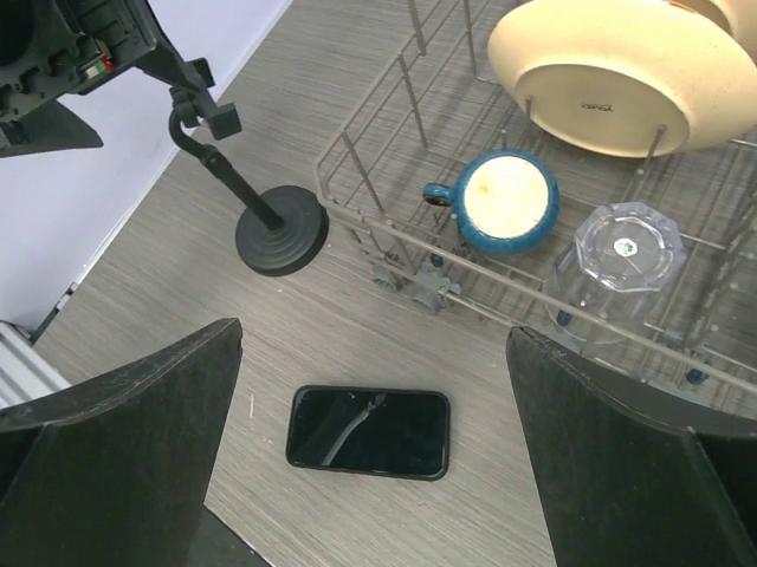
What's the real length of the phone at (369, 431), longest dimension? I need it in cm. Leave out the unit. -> 15.1
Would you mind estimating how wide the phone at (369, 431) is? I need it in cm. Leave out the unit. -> 7.4
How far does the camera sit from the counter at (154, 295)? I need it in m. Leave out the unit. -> 0.554
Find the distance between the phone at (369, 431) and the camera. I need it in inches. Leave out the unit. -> 16.3
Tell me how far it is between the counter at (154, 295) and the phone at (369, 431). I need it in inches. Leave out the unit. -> 12.6
